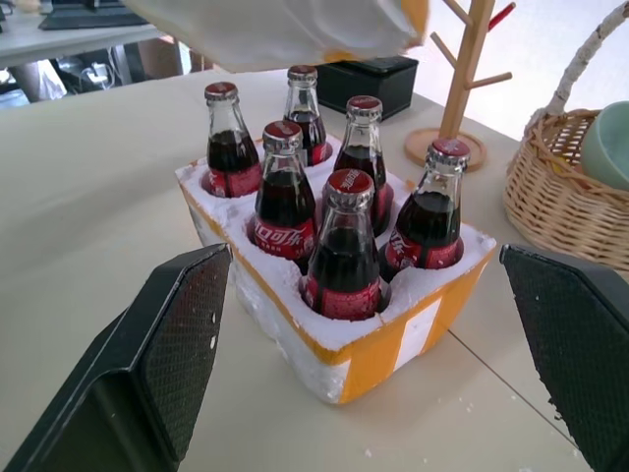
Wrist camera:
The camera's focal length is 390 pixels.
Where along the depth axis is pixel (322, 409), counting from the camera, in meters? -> 0.304 m
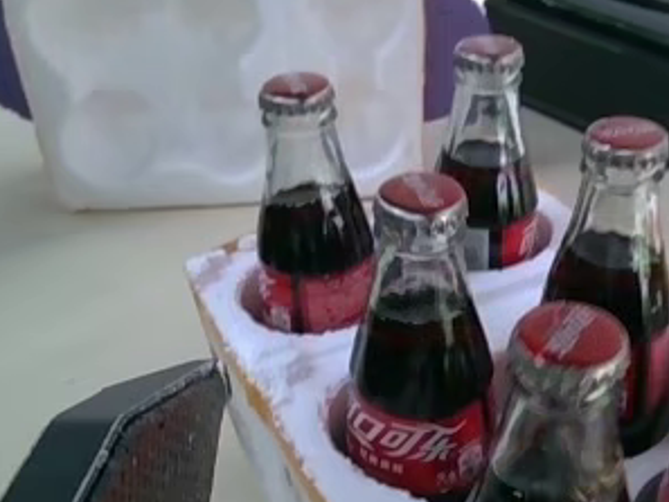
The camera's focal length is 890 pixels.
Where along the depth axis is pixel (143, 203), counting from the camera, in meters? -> 0.620 m
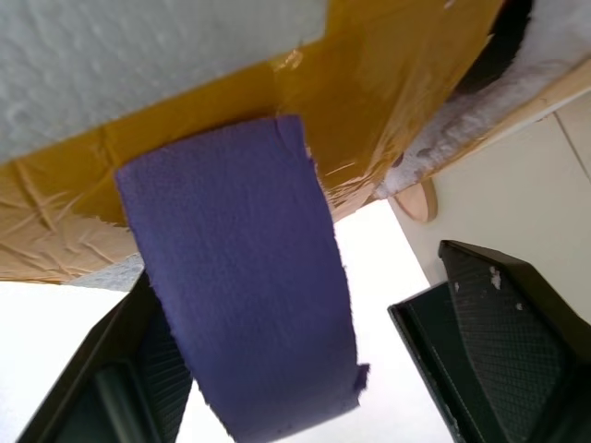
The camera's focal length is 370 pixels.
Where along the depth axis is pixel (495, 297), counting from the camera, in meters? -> 0.075 m
